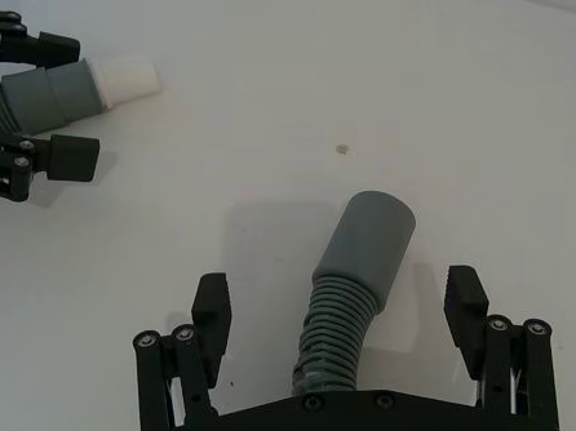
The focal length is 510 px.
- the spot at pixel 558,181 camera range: 23 cm
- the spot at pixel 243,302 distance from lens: 21 cm
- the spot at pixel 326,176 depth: 24 cm
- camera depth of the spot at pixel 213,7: 32 cm
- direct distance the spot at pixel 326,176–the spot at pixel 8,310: 14 cm
